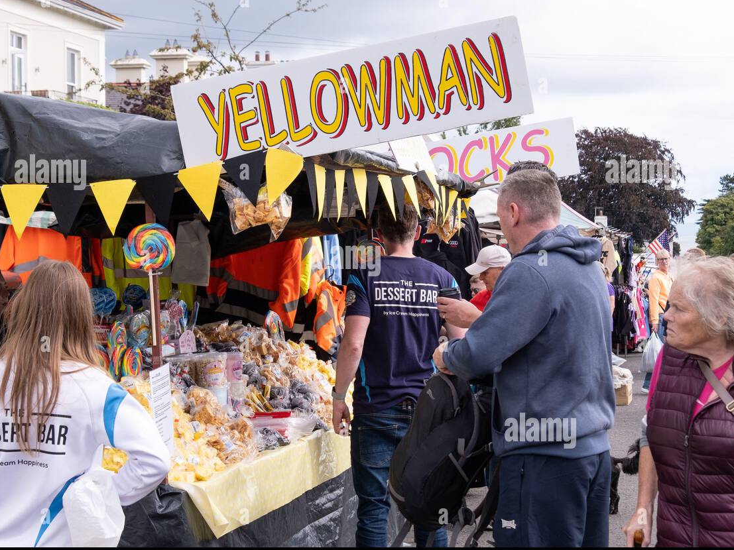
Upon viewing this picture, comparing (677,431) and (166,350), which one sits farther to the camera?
(166,350)

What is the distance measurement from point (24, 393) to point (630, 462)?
8.11ft

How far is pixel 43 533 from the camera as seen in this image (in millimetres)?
2228

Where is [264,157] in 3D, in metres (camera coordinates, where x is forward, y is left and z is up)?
(3.66, 0.48, 0.55)

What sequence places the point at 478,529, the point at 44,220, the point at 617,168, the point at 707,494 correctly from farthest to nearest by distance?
the point at 617,168, the point at 44,220, the point at 478,529, the point at 707,494

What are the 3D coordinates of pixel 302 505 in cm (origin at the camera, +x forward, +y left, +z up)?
(436, 36, -130)

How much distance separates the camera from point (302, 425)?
4705 millimetres

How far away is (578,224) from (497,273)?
806 cm

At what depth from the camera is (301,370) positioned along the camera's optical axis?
560 centimetres

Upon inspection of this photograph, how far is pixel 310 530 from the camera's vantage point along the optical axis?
4.41m

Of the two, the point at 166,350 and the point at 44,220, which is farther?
the point at 44,220

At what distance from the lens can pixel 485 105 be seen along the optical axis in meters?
4.24

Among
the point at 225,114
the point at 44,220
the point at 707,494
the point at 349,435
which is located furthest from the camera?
the point at 44,220

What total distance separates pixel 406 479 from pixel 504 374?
0.65 meters

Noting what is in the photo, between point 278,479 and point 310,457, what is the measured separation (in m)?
0.42

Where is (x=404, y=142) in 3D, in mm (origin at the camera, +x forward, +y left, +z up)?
(5214, -251, 879)

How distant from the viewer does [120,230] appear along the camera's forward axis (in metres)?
5.72

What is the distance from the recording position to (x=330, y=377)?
5891 millimetres

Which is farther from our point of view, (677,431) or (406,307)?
(406,307)

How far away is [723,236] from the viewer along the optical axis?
58496 millimetres

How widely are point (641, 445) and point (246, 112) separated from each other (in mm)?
2454

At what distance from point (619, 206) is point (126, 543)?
108ft

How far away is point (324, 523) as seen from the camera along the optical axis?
4.58m
